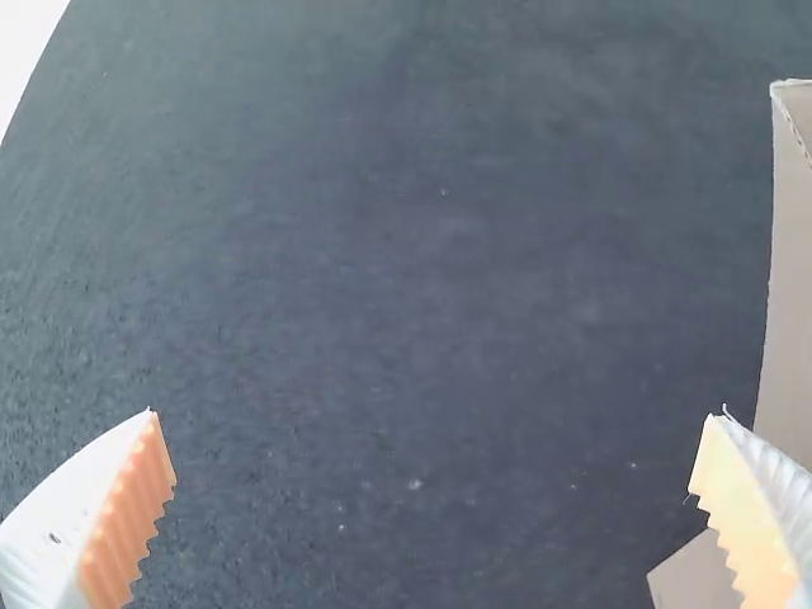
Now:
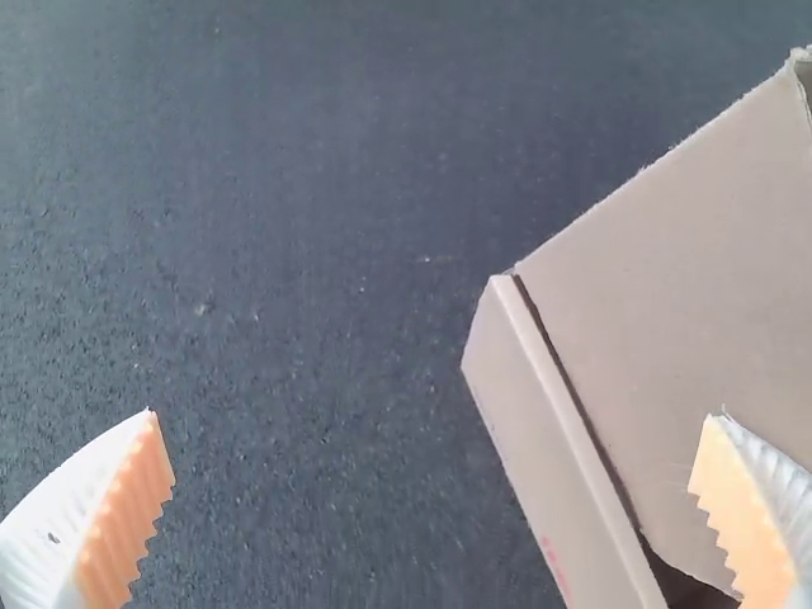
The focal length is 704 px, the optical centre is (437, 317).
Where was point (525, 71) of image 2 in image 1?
[731, 289]
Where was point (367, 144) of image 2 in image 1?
[588, 347]
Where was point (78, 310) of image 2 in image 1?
[283, 460]
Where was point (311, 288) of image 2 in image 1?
[526, 482]
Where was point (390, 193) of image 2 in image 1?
[606, 400]
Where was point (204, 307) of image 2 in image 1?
[420, 484]
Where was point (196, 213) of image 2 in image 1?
[418, 389]
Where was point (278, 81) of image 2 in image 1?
[505, 267]
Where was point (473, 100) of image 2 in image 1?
[685, 315]
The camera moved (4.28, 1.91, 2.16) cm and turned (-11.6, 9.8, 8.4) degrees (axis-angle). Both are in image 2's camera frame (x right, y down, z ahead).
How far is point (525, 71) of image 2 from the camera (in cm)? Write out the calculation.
Match in image 1: (731, 289)
Lens distortion: too large to triangulate
Depth ≈ 32.4 cm
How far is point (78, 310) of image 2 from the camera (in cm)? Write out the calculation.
Match in image 1: (283, 460)
Lens distortion: too large to triangulate
Depth ≈ 26.2 cm
